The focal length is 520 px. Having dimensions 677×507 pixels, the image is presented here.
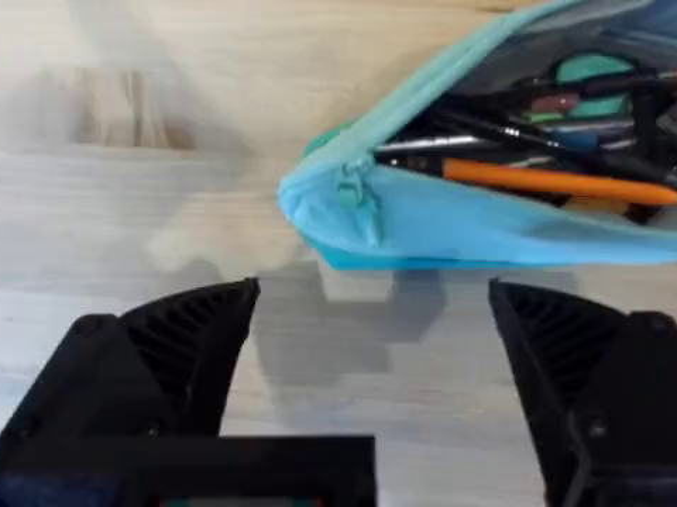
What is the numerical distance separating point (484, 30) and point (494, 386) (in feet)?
0.635

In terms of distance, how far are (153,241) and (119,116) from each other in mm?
79

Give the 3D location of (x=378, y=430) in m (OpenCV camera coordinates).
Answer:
(0.024, 0.104, 0.304)

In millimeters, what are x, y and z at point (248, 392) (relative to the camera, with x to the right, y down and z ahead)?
(-53, 83, 314)

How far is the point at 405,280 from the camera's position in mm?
300

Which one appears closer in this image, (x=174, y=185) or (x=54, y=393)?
(x=54, y=393)

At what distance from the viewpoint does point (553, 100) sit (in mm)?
253

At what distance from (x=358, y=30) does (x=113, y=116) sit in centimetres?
15.6

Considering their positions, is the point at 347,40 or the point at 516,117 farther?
the point at 347,40

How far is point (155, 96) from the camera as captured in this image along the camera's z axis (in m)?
0.316

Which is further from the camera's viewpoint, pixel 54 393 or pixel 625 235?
pixel 625 235

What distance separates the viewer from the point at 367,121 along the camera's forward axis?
21.2 cm

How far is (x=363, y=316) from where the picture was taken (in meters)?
0.304

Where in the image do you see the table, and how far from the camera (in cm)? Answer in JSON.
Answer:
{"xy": [82, 169], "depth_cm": 32.3}

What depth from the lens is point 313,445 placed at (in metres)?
0.123

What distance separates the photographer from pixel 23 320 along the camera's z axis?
1.083 feet

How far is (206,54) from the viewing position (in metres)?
0.311

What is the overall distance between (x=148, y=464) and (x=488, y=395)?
21.4 centimetres

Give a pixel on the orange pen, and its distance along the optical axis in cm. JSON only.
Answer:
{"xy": [560, 180], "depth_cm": 24.3}

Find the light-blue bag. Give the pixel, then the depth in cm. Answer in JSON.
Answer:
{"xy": [532, 211], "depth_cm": 20.1}
